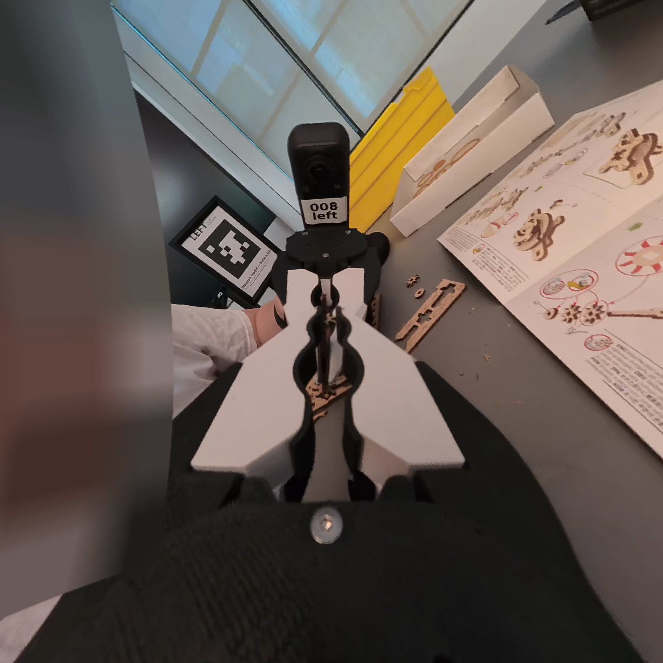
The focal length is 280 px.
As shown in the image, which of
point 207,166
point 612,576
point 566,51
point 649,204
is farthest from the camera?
point 207,166

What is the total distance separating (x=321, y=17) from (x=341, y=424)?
3111mm

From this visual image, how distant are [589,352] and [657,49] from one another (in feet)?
0.866

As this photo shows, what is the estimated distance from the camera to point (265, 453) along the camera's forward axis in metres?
0.066

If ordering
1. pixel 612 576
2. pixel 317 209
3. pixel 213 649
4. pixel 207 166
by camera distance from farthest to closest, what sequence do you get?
pixel 207 166 → pixel 317 209 → pixel 612 576 → pixel 213 649

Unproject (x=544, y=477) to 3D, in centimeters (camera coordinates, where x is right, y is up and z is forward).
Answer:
(8.4, -5.8, 10.9)

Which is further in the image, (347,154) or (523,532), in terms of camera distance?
(347,154)

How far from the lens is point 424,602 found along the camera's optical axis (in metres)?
0.041

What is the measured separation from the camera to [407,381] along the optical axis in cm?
8.7

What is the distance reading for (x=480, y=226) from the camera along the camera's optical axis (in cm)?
22.7

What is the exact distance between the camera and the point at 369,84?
232.0 cm

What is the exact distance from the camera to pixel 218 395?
0.270 ft

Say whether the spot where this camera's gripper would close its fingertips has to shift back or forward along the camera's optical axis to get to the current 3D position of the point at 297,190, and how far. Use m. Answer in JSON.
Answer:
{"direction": "forward", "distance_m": 0.076}

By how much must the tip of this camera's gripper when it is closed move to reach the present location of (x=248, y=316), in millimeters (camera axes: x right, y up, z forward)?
(-140, 13, 319)

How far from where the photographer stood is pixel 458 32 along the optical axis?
6.754 ft

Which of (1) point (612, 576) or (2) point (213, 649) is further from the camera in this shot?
(1) point (612, 576)

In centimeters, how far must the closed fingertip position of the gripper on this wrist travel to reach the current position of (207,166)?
154.9

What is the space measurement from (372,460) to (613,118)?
26.1 cm

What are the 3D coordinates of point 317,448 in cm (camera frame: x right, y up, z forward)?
(-1.3, -10.2, 24.4)

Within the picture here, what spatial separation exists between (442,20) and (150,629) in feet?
10.636

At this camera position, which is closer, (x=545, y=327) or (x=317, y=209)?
(x=545, y=327)

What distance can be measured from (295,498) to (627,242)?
0.259 metres

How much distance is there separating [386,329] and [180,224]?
1549 millimetres

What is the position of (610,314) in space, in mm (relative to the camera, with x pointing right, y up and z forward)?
(124, 8, 124)

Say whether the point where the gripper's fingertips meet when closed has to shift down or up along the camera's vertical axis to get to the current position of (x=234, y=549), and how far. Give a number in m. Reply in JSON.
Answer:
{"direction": "down", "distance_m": 0.050}

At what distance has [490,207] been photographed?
238 mm

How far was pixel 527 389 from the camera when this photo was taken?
13.4cm
